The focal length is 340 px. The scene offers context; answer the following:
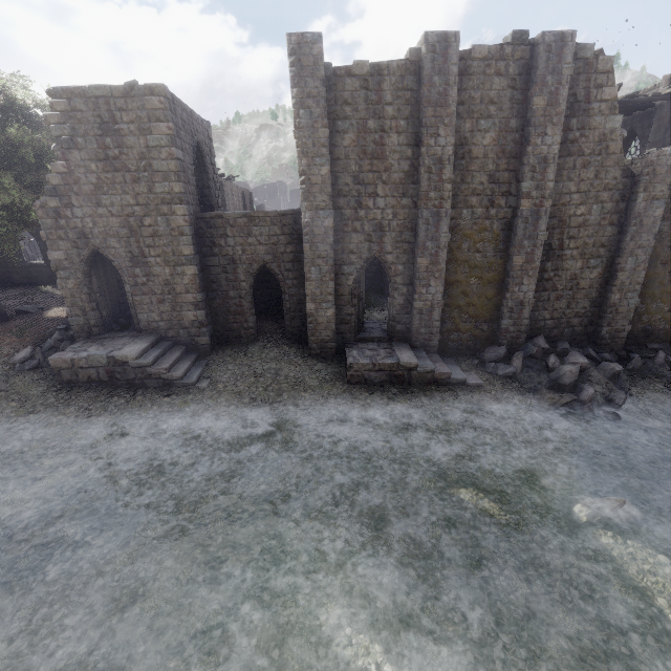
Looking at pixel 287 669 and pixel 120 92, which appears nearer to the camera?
pixel 287 669

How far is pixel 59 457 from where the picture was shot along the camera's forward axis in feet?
35.7

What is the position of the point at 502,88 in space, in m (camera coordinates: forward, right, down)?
(13.05, 6.51, -9.61)

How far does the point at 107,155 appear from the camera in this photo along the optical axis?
43.1 feet

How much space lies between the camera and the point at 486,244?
15.1m

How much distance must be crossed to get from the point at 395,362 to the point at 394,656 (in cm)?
949

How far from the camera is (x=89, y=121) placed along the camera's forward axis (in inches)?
501

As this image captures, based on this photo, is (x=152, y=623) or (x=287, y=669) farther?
(x=152, y=623)

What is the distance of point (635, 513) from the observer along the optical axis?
30.7 feet

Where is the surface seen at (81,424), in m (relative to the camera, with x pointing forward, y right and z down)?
(12.11, -9.18, 3.20)

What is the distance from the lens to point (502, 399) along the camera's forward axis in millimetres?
14211

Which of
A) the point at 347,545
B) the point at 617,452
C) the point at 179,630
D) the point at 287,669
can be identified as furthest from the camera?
the point at 617,452

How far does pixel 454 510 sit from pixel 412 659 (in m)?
3.89

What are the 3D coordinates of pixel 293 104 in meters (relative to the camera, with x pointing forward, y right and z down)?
(12.79, -1.62, -8.81)

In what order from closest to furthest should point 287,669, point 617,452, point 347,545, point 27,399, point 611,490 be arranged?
1. point 287,669
2. point 347,545
3. point 611,490
4. point 617,452
5. point 27,399

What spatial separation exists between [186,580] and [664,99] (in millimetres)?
28800

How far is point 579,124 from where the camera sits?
44.5 ft

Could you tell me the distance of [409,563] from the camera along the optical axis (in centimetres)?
820

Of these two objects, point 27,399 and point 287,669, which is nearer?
point 287,669

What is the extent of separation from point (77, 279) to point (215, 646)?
48.5ft

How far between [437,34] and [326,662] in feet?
60.5

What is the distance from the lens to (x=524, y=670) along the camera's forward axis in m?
6.37

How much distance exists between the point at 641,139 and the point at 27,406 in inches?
1311
